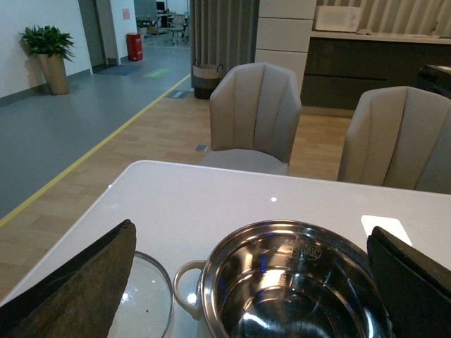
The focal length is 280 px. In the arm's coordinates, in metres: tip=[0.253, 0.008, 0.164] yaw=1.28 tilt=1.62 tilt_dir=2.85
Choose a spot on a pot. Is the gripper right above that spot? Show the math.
Pot: pixel (296, 282)
Spot straight below the gripper: below the picture
Gap right in the picture ≈ 0.108 m
Gap up in the picture ≈ 0.223 m
Picture right, in the arm's axes = (cos(yaw), sin(yaw)) = (cos(1.28), sin(1.28)) = (0.287, 0.958)
Picture up, in the arm's axes = (-sin(yaw), cos(yaw)) = (-0.958, 0.287)
Move = gap right * picture right + gap up * picture up = 0.108 * (0.287, 0.958) + 0.223 * (-0.958, 0.287) = (-0.183, 0.167) m
New position = tip + move = (0.253, 0.008) + (-0.183, 0.167) = (0.070, 0.175) m
Distance to move = sqrt((-0.183)^2 + 0.167^2) = 0.248 m
Lined up (within 0.02 m)? 0.248 >= 0.02, so no
